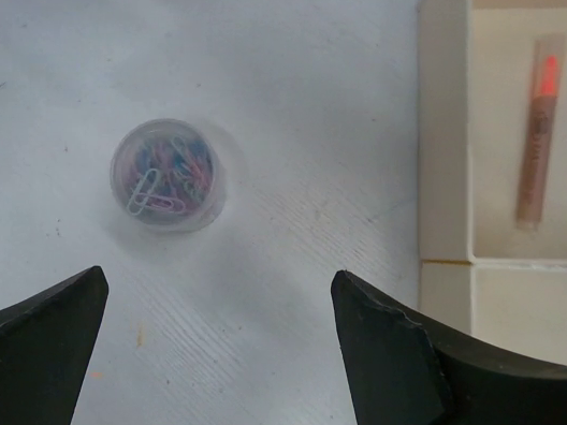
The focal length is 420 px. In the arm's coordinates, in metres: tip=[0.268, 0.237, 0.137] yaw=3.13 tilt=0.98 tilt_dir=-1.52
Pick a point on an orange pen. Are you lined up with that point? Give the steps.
Orange pen: pixel (551, 44)
Going straight down, the gripper lands at: (242, 275)
Error right in the image ≈ 0.191 m
Error up in the image ≈ 0.143 m
Image right, in the arm's axes = (cos(yaw), sin(yaw)) = (cos(3.13), sin(3.13)) = (-1.000, 0.012)
Image up, in the arm's axes = (-sin(yaw), cos(yaw)) = (-0.012, -1.000)
Move = error right × image right + error up × image up = 0.191 × (-1.000, 0.012) + 0.143 × (-0.012, -1.000) = (-0.193, -0.141) m
Goal = tip + move = (0.268, 0.237) + (-0.193, -0.141) = (0.075, 0.096) m
Distance to move = √((-0.193)² + (-0.141)²) = 0.239 m
Lined up (within 0.02 m)? 0.239 ≥ 0.02, so no
